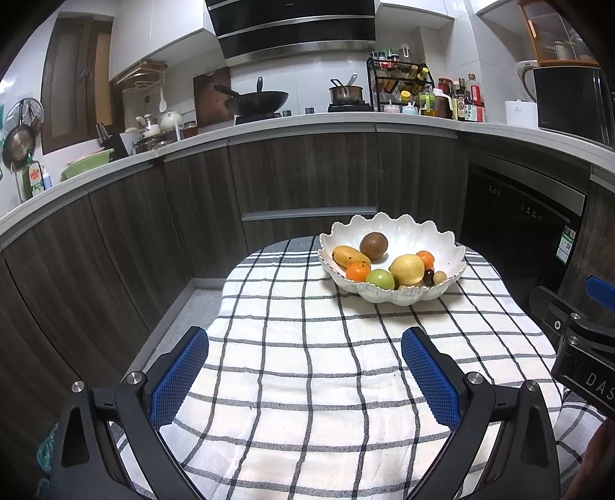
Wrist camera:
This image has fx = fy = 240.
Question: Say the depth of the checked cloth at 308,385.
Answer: 0.262 m

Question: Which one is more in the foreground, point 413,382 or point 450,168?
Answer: point 413,382

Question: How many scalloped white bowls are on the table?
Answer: There is one scalloped white bowl on the table.

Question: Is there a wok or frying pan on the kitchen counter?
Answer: Yes, a dark pan is sitting on the counter at the back.

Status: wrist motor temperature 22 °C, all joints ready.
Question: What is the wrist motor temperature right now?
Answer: The wrist motor temperature is 22 °C.

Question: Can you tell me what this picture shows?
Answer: It shows a kitchen with dark wood-grain cabinets and a cluttered counter, with a bowl of fruit on a cloth-covered table in front and black gripper parts with blue pads at the bottom edge.

